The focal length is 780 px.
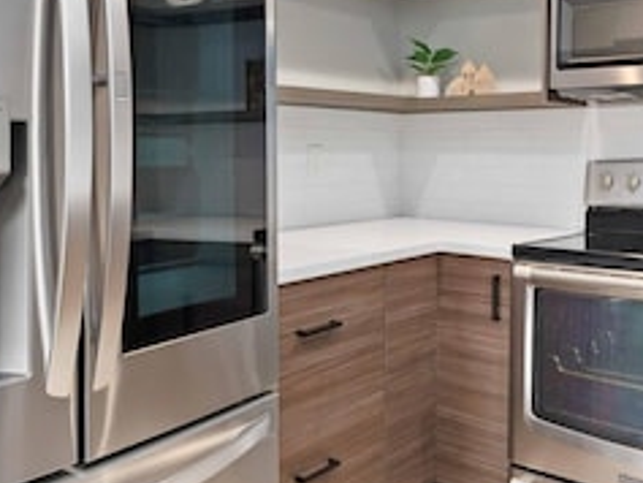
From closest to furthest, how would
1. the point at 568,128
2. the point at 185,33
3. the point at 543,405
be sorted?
the point at 185,33
the point at 543,405
the point at 568,128

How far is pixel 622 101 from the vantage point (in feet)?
8.54

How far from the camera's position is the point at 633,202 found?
2.52 m

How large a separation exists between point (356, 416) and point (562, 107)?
1.33 m

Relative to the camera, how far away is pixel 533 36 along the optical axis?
2.87 m

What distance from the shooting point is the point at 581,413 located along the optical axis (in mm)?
2179

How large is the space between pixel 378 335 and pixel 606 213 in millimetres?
911

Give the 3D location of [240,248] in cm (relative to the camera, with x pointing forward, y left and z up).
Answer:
(156, 15, -1)

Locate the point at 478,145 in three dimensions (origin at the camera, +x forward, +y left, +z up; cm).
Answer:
(305, -63, 39)

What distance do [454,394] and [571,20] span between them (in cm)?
125

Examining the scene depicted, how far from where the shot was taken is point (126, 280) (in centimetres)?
129

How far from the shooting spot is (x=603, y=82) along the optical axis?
7.43 feet

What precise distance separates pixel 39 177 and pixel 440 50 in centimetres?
216

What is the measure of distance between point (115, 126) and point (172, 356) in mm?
438

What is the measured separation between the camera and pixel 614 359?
209 centimetres

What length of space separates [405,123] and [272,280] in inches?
71.4

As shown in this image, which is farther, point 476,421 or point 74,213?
point 476,421

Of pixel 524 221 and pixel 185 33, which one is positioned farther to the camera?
pixel 524 221

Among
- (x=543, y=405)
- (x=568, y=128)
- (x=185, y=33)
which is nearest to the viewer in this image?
(x=185, y=33)

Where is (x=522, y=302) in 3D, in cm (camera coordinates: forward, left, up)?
(226, -59, -17)

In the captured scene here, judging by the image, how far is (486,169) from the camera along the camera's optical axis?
303 cm

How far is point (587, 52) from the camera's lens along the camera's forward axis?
230 centimetres

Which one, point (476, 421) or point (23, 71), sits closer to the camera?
point (23, 71)
